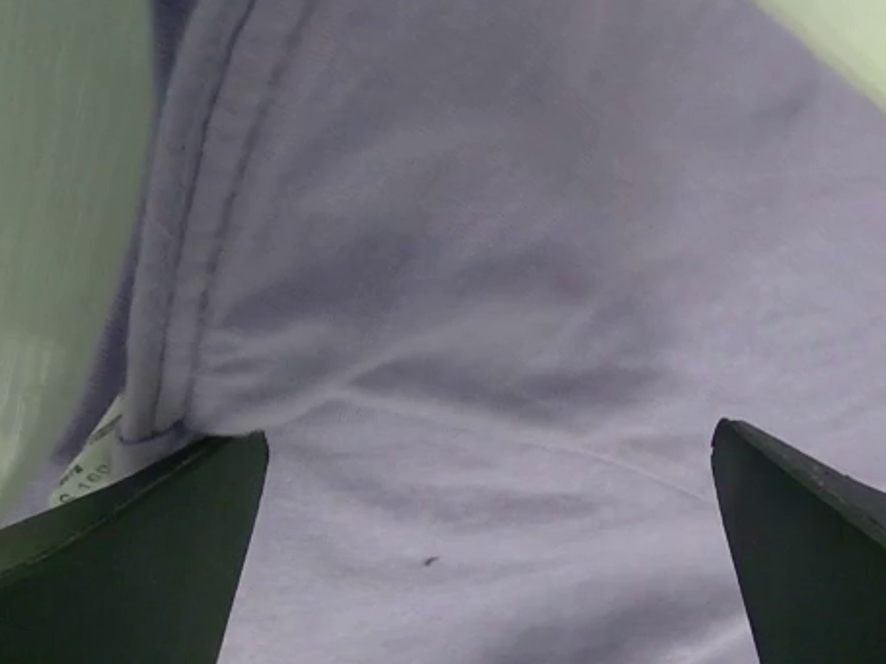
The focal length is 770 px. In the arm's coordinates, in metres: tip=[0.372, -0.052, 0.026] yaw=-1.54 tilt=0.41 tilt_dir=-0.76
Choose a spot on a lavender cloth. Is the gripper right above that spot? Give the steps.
Lavender cloth: pixel (509, 209)
Going straight down, the gripper lands at: (454, 399)
Gap right in the picture ≈ 0.012 m
Gap up in the picture ≈ 0.041 m
Picture right, in the arm's axes = (cos(yaw), sin(yaw)) = (cos(-1.54), sin(-1.54)) = (0.031, -1.000)
Picture up, in the arm's axes = (-sin(yaw), cos(yaw)) = (1.000, 0.031)
Move = gap right × picture right + gap up × picture up = 0.012 × (0.031, -1.000) + 0.041 × (1.000, 0.031) = (0.041, -0.011) m
New position = tip + move = (0.372, -0.052) + (0.041, -0.011) = (0.413, -0.063) m
Distance to move = √(0.041² + (-0.011)²) = 0.042 m
Lined up (within 0.02 m)? 0.042 ≥ 0.02, so no
